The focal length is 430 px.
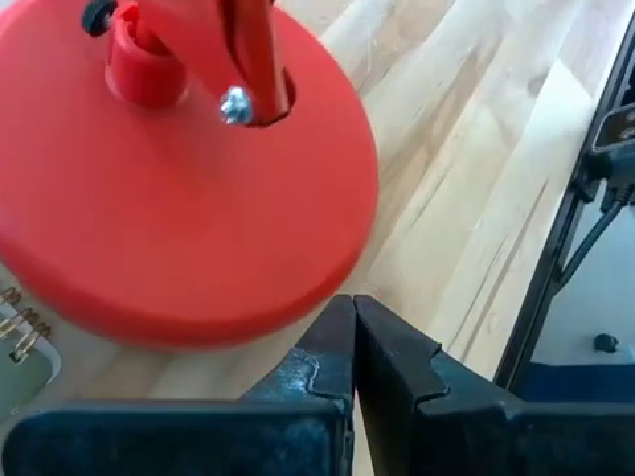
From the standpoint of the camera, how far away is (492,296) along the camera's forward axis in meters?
0.251

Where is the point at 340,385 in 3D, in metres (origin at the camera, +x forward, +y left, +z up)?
(0.062, -0.003, -0.022)

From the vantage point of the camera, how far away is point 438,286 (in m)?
0.235

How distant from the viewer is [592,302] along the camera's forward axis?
1340 mm

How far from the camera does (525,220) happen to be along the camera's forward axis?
275 millimetres

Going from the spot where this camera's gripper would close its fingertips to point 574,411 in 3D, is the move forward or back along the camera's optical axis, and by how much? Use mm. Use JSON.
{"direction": "back", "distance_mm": 75}

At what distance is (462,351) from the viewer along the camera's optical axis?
0.768 ft

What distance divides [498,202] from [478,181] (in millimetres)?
19

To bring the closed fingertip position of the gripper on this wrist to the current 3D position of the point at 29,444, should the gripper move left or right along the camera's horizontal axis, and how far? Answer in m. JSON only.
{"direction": "left", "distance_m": 0.033}

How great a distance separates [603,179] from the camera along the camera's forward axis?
30.1 cm

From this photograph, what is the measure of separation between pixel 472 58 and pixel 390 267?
156mm

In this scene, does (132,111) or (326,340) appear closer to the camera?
(326,340)

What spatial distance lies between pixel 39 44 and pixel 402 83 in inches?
7.14

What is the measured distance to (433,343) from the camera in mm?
76

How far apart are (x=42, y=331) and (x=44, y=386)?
0.019 metres

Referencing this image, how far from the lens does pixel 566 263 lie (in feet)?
0.923

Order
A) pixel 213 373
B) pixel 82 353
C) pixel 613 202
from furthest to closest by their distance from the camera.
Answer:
pixel 613 202 → pixel 213 373 → pixel 82 353

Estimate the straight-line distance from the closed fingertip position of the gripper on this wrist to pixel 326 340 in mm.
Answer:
33

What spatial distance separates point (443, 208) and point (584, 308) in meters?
1.326

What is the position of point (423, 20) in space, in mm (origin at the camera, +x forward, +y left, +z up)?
(265, -66, 135)

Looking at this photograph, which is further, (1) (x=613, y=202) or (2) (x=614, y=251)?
(2) (x=614, y=251)

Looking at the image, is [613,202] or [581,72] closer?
[613,202]

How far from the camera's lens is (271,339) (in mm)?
187

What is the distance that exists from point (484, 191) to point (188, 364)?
0.197 metres

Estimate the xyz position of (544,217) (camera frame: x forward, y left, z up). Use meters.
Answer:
(0.283, -0.151, 0.014)

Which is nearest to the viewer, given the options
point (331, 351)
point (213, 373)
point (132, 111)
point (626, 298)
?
point (331, 351)

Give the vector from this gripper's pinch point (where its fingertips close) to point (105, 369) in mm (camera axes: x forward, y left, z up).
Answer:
(50, 90, -30)
